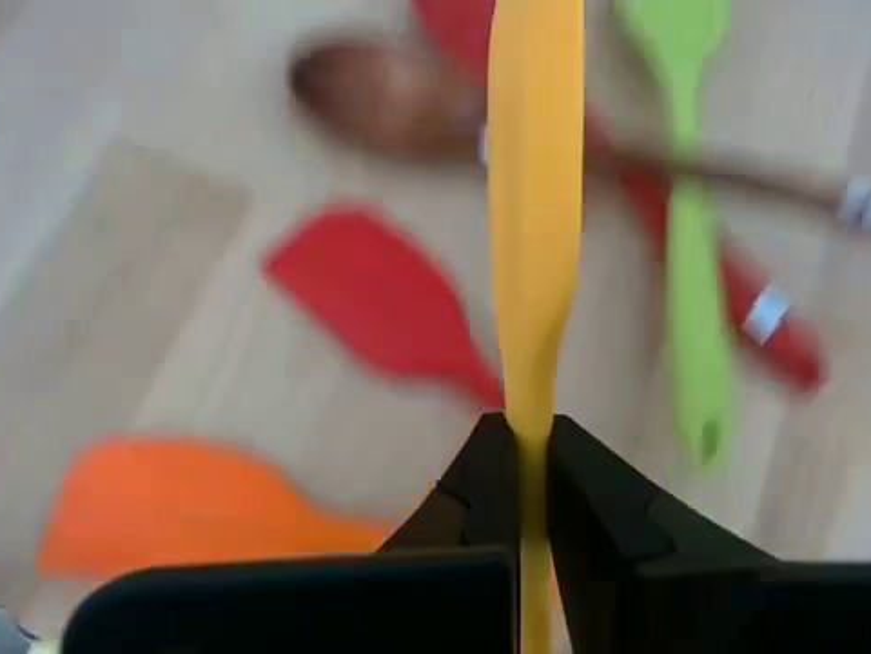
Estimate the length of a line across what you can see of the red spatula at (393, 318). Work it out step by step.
Real size: about 3.6 cm
Edge pixels: (359, 358), (438, 267)
Size in pixels = sqrt((438 - 359)^2 + (358 - 267)^2) = 121 px
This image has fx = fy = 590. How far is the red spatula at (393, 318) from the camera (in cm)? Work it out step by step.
Depth = focal length * real size / size in pixels = 590 * 3.6 / 121 = 17.6 cm
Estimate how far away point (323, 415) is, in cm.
16.7
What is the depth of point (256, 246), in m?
0.176
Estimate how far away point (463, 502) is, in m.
0.072
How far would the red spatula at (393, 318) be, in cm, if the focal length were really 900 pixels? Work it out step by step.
Depth = focal length * real size / size in pixels = 900 * 3.6 / 121 = 26.8 cm
